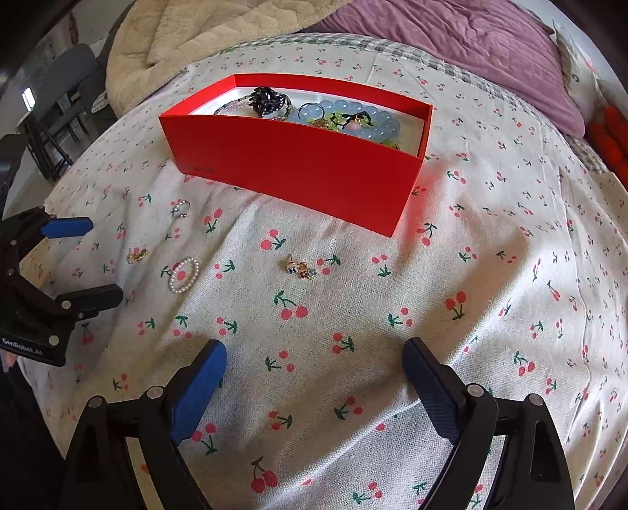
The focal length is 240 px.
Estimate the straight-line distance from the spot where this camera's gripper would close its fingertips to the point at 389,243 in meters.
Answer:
0.070

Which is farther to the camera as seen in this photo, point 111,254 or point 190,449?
point 111,254

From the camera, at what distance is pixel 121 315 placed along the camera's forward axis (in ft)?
0.369

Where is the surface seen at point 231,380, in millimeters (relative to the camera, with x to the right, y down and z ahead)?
(-39, 49, 101)

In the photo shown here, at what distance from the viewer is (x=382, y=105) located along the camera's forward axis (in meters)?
0.143

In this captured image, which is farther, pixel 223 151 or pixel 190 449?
pixel 223 151

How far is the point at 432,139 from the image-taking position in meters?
0.185

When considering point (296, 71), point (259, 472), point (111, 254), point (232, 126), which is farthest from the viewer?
point (296, 71)

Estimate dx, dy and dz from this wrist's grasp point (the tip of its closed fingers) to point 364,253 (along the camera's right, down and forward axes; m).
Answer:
(0.026, -0.049, 0.003)

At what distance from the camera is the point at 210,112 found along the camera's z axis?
151 millimetres

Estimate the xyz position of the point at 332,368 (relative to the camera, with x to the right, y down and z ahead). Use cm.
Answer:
(0.8, 4.1, 10.2)

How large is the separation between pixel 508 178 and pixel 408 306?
0.623ft

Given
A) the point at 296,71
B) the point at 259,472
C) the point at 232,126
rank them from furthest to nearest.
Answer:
1. the point at 296,71
2. the point at 232,126
3. the point at 259,472

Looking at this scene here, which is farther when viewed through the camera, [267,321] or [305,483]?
[267,321]

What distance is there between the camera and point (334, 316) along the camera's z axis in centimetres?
11.7

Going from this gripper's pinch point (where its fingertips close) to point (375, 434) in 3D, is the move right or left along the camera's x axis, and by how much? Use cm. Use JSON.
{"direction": "right", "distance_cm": 2.5}

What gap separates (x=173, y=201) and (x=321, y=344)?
14.8cm

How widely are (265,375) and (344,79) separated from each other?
365 mm

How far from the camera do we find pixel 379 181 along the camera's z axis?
0.352ft

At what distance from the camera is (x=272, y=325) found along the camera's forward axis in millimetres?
116

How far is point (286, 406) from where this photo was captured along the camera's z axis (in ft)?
0.305

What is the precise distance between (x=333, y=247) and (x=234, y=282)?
57 mm

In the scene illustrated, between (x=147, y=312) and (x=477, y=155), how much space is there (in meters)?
0.297

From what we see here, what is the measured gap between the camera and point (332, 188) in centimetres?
12.5

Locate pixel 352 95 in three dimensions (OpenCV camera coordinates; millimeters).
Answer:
(28, -137, 146)

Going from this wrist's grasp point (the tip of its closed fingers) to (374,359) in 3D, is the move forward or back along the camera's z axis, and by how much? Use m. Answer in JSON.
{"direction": "back", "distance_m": 0.027}
